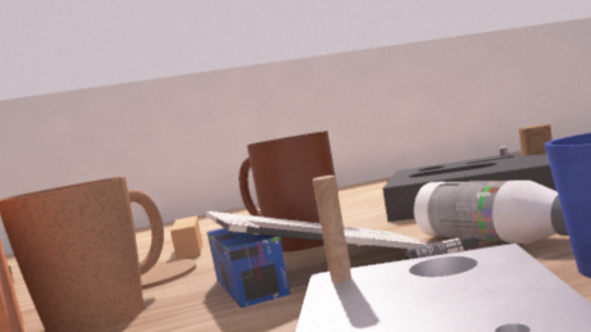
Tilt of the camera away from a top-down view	86°
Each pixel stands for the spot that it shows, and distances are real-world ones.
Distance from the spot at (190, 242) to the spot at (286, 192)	12.6 centimetres
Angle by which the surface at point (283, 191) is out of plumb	0°
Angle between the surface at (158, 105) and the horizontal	90°
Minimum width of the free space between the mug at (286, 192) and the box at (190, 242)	5.4 centimetres
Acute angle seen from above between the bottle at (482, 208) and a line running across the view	57°
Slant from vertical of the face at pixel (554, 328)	90°
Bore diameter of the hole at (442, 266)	4.1 centimetres
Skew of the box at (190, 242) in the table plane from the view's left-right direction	82°
